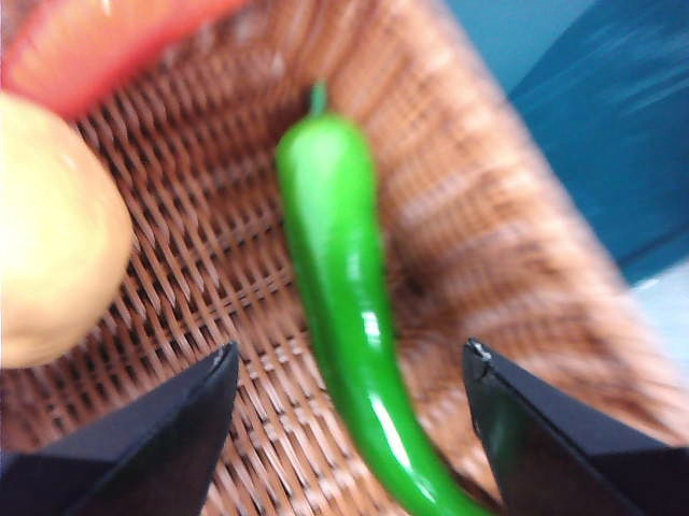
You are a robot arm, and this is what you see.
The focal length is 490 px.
| Distance (the pepper near column 346, row 311, the potato near column 48, row 237) | 0.078 metres. |
| the potato near column 48, row 237 compared to the pepper near column 346, row 311, nearer | The potato. |
| front-most of point column 475, row 354, point column 213, row 28 | Point column 475, row 354. |
| range to point column 326, row 231 | 0.144 metres. |
| measured depth of point column 411, row 65 | 0.142 metres. |
| greater camera distance (point column 455, row 137, point column 524, row 477) | Point column 455, row 137. |
| point column 475, row 354 ↔ point column 326, row 231 distance | 0.054 metres. |
